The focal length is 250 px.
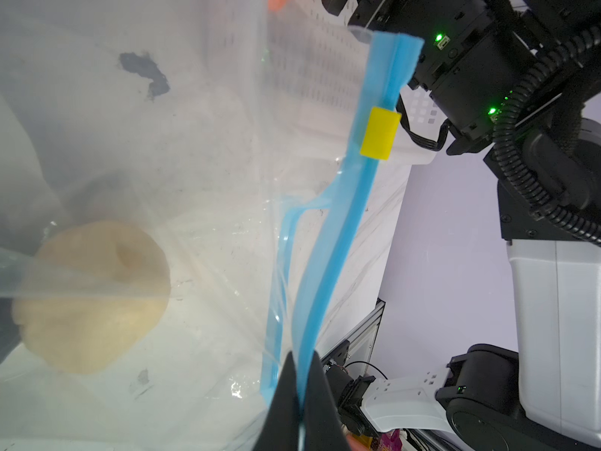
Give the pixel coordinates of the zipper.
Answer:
(339,234)

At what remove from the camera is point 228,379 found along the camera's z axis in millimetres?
335

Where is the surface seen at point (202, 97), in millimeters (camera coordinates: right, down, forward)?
(-79, -96, 203)

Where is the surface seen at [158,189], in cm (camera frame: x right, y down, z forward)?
(-11.2, -2.6, 20.0)

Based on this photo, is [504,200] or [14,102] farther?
[504,200]

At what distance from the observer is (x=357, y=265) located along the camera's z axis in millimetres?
547

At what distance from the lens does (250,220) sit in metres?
0.280

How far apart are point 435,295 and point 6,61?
2.671ft

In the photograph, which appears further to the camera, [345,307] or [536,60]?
[345,307]

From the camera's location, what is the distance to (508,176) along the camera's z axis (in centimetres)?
15.6

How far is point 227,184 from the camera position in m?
0.244

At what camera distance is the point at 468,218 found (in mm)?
607

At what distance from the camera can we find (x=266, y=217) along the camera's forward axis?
11.68 inches

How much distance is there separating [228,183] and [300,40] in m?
0.151

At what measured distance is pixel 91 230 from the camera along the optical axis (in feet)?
0.572

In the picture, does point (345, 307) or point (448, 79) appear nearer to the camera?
point (448, 79)

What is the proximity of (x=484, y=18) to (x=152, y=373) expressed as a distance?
0.372m

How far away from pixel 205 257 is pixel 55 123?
142 mm
